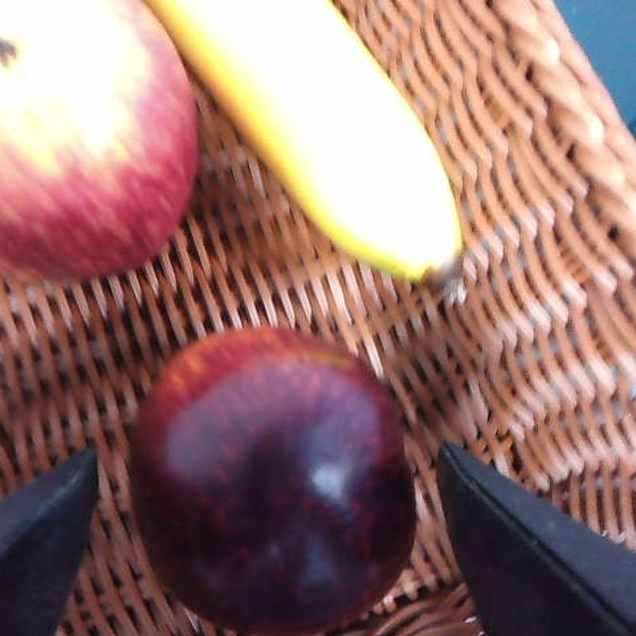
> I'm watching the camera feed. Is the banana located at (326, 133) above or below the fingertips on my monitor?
Above
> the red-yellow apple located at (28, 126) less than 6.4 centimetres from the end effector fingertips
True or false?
False
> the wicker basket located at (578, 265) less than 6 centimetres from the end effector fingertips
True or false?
False
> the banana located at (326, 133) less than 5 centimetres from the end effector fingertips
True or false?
False
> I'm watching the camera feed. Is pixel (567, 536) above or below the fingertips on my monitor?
Below
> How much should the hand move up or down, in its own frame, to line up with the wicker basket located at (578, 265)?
3.4 centimetres up
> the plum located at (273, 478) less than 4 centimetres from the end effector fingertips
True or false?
True
